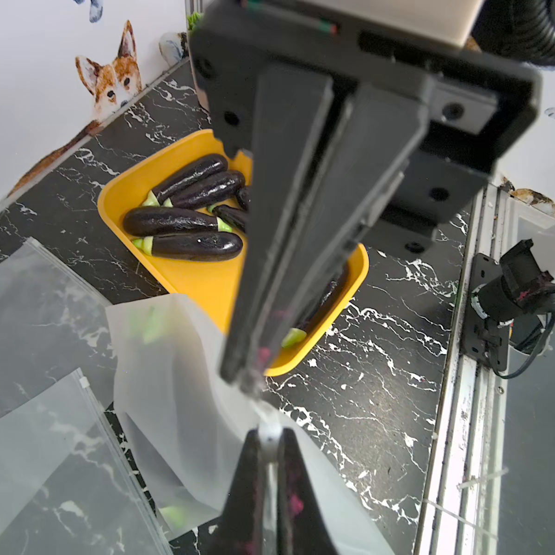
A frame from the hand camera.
The yellow tray near 202,282: nearer than 77 cm to the end effector's fingertips? Answer: Yep.
